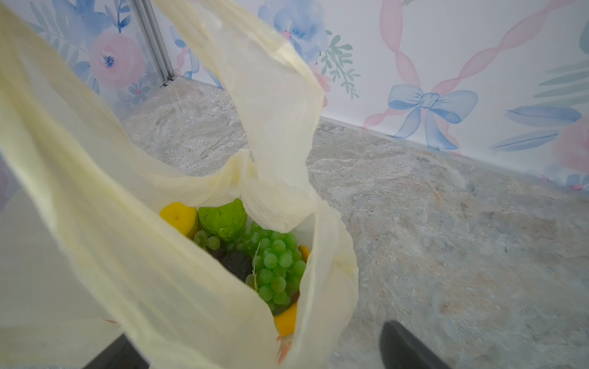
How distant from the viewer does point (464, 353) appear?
0.317 m

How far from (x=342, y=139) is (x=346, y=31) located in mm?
190

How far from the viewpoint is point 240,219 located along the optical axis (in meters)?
0.347

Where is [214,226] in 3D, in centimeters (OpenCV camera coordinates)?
(-11.6, 5.6, 33.3)

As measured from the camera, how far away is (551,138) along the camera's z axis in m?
0.458

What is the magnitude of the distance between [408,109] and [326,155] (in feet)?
0.592

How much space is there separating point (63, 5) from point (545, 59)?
0.845 meters

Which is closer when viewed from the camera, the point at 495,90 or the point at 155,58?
the point at 495,90

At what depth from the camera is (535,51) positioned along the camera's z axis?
0.400 m

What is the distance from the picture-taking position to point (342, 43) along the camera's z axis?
0.490 metres

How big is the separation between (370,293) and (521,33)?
1.345 ft

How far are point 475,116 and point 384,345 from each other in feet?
1.688

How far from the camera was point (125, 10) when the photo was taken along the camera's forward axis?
0.565 metres

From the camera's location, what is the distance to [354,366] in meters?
0.298

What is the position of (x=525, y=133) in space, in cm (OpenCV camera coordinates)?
(39.9, -8.0, 46.9)

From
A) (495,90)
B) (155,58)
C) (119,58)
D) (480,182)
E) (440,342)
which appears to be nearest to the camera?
(440,342)

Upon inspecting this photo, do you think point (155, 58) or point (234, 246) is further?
point (155, 58)

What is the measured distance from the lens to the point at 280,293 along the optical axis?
31.0 cm

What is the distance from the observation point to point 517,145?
485 millimetres

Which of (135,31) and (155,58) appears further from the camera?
(155,58)

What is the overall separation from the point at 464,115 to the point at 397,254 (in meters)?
0.283

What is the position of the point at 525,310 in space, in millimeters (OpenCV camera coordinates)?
(311, 160, 355)

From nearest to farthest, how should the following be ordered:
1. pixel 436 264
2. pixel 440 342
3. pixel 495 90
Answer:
pixel 440 342, pixel 436 264, pixel 495 90
